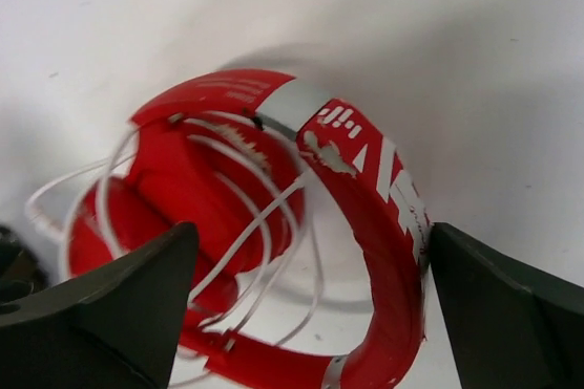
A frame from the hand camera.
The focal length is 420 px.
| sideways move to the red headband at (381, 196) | 2.0 cm to the right |
